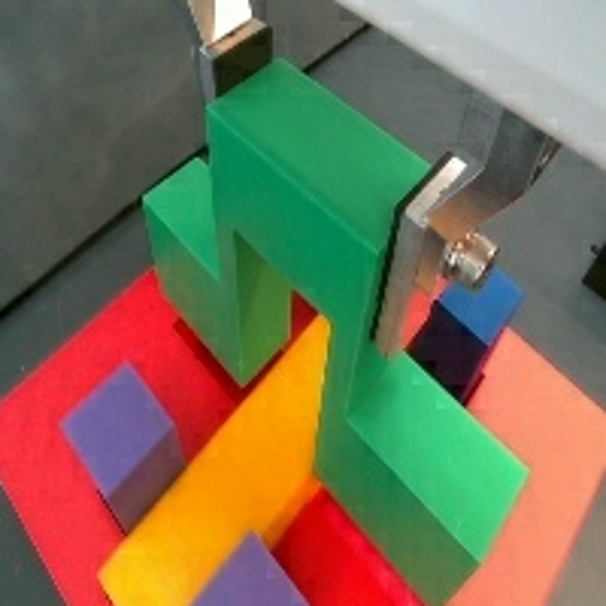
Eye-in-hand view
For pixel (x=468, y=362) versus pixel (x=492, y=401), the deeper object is pixel (x=492, y=401).
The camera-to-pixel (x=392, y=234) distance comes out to 11.7 cm.
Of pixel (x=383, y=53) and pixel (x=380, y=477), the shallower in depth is pixel (x=380, y=477).
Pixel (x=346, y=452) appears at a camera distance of 16.5 cm.
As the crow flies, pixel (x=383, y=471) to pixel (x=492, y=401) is 11.7 cm.
